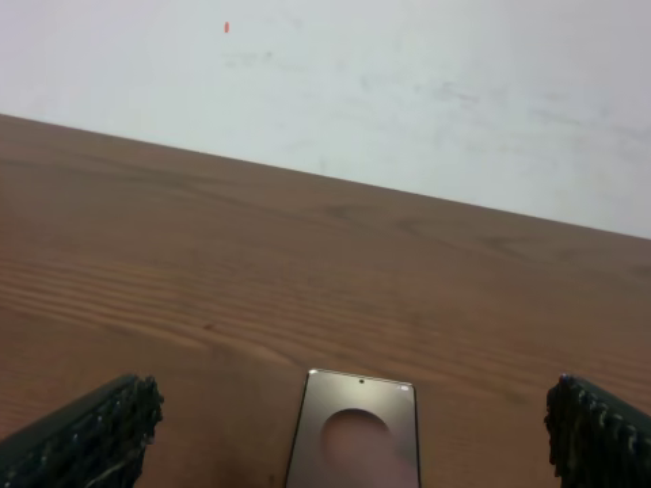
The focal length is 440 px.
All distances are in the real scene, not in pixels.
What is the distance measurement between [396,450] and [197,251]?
255 mm

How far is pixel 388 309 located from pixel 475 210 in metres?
0.273

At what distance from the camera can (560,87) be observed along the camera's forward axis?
0.519 metres

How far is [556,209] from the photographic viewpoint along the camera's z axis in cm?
59.2

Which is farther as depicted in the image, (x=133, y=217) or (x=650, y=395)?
(x=133, y=217)

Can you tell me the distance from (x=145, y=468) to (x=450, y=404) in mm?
197

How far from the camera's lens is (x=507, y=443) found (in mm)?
286

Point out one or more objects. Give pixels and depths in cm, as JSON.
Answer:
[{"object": "phone", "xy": [360, 433], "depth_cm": 27.5}]

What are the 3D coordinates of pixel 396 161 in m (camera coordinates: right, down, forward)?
(0.096, -0.109, 0.584)

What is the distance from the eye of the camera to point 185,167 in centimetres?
57.3

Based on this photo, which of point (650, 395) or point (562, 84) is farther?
point (562, 84)

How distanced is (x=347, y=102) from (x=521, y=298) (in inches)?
12.36

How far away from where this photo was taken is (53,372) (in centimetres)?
29.0

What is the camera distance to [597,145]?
0.545 m

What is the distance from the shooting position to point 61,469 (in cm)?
7.4

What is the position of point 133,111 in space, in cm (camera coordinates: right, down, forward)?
(-25.2, -17.5, 59.7)

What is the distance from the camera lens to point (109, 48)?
56.3 cm

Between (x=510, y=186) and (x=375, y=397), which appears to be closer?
(x=375, y=397)
